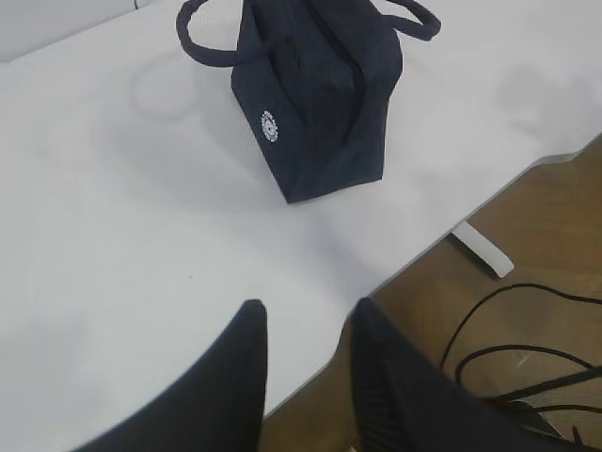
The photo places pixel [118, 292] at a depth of 0.476 m.
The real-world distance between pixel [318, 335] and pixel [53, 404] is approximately 0.246 m.
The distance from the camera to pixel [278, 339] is 0.454 m.
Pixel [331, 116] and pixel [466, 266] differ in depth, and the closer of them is pixel [331, 116].
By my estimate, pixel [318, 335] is 0.457 m from the camera.
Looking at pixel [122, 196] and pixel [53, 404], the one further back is pixel [122, 196].
